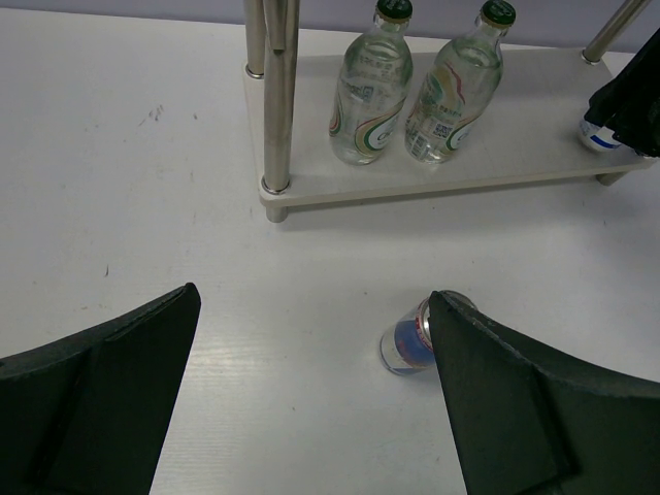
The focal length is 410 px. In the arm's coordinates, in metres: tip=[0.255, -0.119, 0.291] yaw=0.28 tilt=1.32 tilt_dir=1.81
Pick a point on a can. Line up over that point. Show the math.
Can: pixel (406, 348)
Going straight down, the gripper lands at: (280, 386)
Gap right in the picture ≈ 0.102 m
Gap up in the picture ≈ 0.024 m
Picture right, in the arm's axes = (cos(yaw), sin(yaw)) = (cos(0.28), sin(0.28)) = (0.961, 0.276)
Picture up, in the arm's axes = (-sin(yaw), cos(yaw)) = (-0.276, 0.961)
Move = gap right · picture right + gap up · picture up = 0.102 · (0.961, 0.276) + 0.024 · (-0.276, 0.961) = (0.091, 0.051) m
New position = tip + move = (0.255, -0.119) + (0.091, 0.051) = (0.346, -0.068) m
Distance to move = √(0.091² + 0.051²) = 0.104 m
Lined up before the move (within 0.02 m)? 0.104 ≥ 0.02, so no
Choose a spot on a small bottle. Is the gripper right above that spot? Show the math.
Small bottle: pixel (376, 69)
Going straight down, the gripper lands at: (280, 386)
Gap right in the picture ≈ 0.056 m
Gap up in the picture ≈ 0.231 m
Picture right, in the arm's axes = (cos(yaw), sin(yaw)) = (cos(0.28), sin(0.28)) = (0.961, 0.276)
Picture up, in the arm's axes = (-sin(yaw), cos(yaw)) = (-0.276, 0.961)
Move = gap right · picture right + gap up · picture up = 0.056 · (0.961, 0.276) + 0.231 · (-0.276, 0.961) = (-0.010, 0.237) m
New position = tip + move = (0.255, -0.119) + (-0.010, 0.237) = (0.245, 0.118) m
Distance to move = √((-0.010)² + 0.237²) = 0.237 m
Lined up (within 0.02 m)? 0.237 ≥ 0.02, so no
